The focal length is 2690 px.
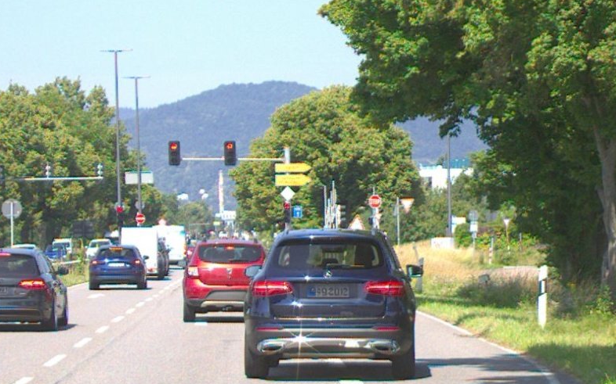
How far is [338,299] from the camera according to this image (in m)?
27.9

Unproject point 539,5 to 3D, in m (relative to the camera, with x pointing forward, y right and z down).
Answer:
(43.56, 3.74, -3.00)

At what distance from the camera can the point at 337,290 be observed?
28146mm

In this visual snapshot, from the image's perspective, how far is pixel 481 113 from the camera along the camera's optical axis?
59.6m

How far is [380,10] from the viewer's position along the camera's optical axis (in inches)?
2223

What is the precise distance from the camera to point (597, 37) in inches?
1644

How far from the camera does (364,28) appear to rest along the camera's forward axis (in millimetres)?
66889

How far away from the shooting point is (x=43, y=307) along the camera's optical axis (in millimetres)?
43459

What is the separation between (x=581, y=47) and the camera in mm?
41939

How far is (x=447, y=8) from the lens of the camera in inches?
2132

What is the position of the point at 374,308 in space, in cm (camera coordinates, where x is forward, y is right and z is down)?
(2790, 69, 121)

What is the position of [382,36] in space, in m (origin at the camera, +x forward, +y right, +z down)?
(66.98, 1.87, -3.84)
